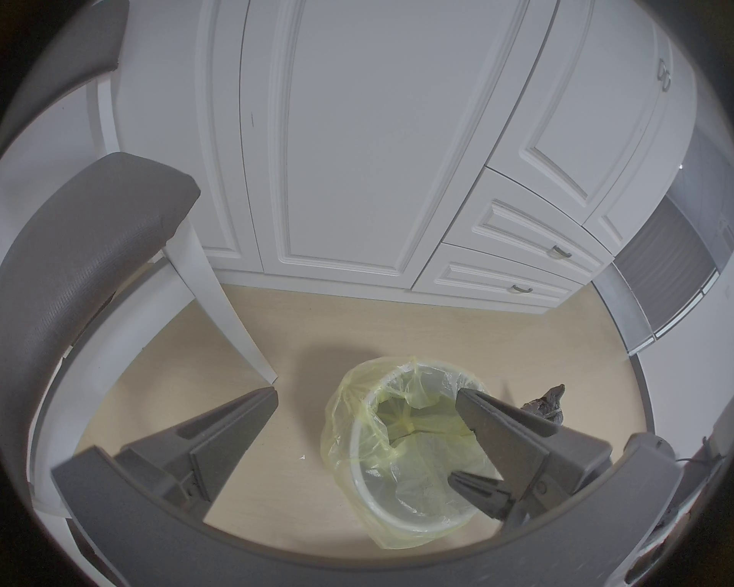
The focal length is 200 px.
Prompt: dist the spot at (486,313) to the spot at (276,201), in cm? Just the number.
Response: 77.8

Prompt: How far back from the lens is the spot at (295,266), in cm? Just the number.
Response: 46.3

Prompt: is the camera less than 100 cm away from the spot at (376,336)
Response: Yes

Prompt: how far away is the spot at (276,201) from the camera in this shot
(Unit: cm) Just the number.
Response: 32.6

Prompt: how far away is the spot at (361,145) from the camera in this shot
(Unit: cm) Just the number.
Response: 25.7

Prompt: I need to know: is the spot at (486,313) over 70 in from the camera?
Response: No

